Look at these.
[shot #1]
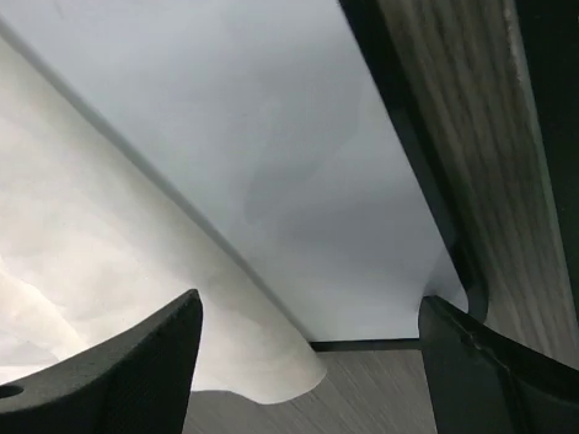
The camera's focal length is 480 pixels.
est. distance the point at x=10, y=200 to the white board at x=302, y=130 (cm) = 12
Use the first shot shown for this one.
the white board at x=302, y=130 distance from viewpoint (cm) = 12
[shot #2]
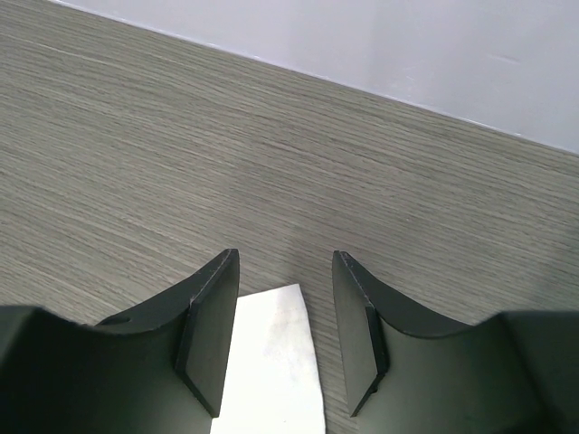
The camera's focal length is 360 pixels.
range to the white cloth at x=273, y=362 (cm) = 20
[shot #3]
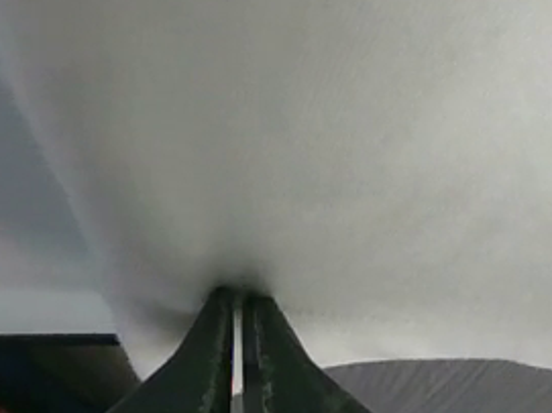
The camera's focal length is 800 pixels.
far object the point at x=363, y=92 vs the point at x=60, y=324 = point at x=60, y=324
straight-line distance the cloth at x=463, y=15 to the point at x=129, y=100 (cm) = 4
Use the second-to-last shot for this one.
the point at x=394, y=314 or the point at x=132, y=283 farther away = point at x=132, y=283
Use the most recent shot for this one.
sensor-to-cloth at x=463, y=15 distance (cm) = 8
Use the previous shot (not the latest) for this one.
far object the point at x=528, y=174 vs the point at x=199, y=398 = point at x=528, y=174
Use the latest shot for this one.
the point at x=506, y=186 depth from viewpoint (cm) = 12
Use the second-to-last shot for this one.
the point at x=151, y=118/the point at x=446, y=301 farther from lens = point at x=151, y=118
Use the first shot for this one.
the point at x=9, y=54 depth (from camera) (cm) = 13
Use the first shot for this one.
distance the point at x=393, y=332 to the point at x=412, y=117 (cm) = 8
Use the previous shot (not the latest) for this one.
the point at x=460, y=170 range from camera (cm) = 22
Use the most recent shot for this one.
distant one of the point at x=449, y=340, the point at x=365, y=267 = point at x=449, y=340
